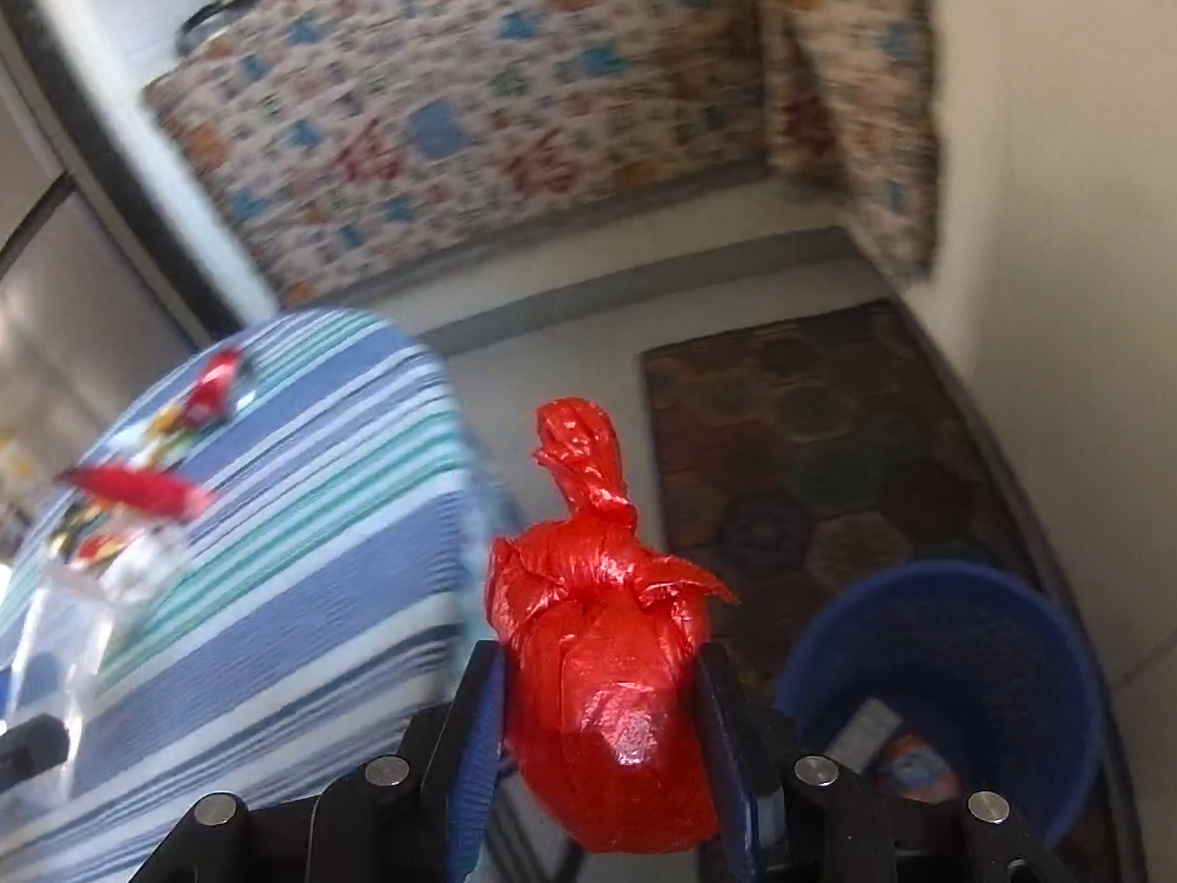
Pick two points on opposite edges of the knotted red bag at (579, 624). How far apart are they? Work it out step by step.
Actual span ≈ 4.6 cm
Edge pixels: (487, 617), (709, 635)
Span in pixels = √((709 - 487)² + (635 - 617)²) = 223 px
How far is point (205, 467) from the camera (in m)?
0.388
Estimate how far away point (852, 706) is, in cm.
52.4
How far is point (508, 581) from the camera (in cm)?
12.2
